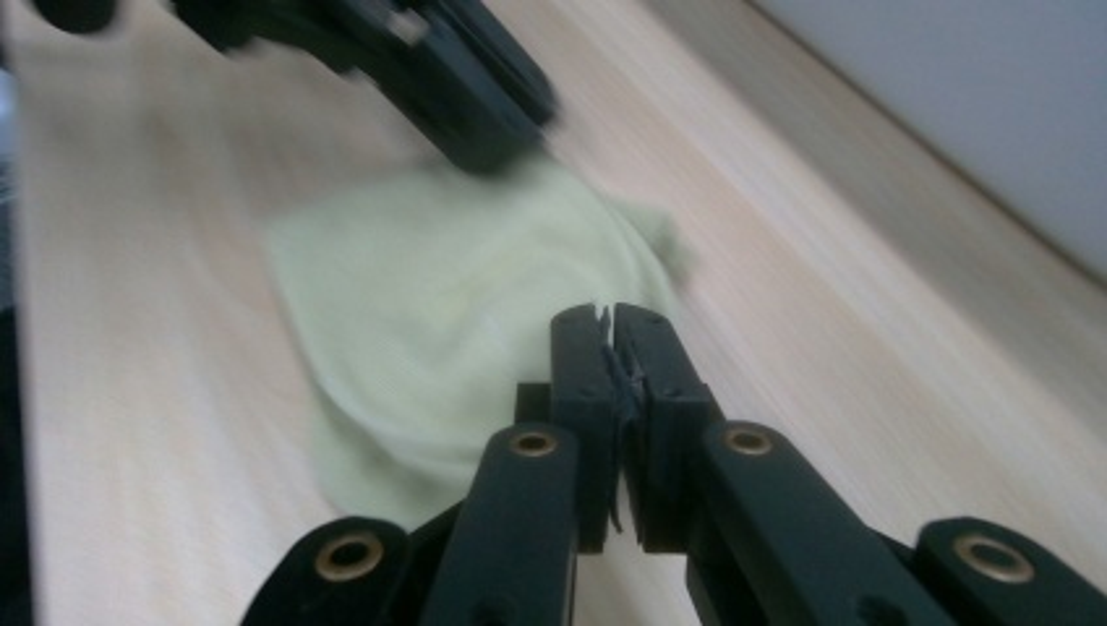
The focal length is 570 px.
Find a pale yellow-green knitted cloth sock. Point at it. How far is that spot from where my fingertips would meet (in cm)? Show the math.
Where the fingertips would meet: at (597, 346), depth: about 11.2 cm
Pale yellow-green knitted cloth sock: at (432, 267), depth: about 15.0 cm
Forward = object depth - fingertip depth = 15.0 - 11.2 = 3.8 cm
Right of the fingertips: about -4.0 cm
Down from the fingertips: about -1.8 cm
Total distance = sqrt(forward^2 + right^2 + down^2) = sqrt(3.8^2 + (-4.0)^2 + (-1.8)^2) = 5.8 cm
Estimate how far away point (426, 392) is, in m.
0.12
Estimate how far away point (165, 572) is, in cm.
12.1
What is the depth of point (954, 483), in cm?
11.9
